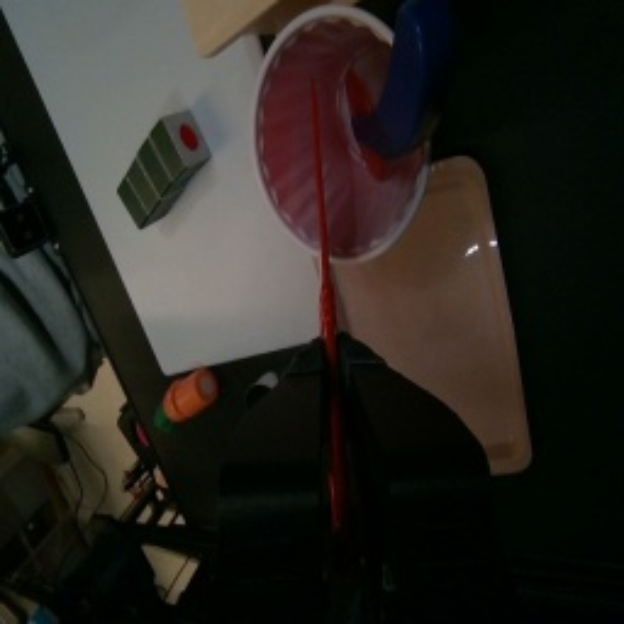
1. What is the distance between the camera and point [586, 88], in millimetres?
Close to 237 mm.
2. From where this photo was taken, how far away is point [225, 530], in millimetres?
71 mm or so.
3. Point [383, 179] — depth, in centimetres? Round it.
Somewhere near 24 cm.
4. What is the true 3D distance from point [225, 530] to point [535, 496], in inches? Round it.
Close to 14 in.
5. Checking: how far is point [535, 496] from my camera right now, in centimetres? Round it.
About 35 cm from the camera.
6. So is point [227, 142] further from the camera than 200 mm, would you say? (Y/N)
Y
